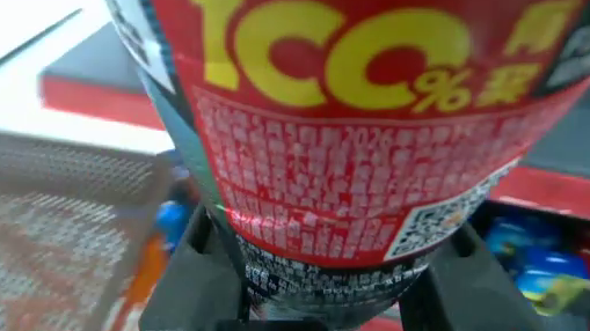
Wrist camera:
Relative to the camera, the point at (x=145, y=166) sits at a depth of 44.6 cm.
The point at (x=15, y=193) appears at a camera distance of 47.3 cm.
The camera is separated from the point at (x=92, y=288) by 40.3 cm.
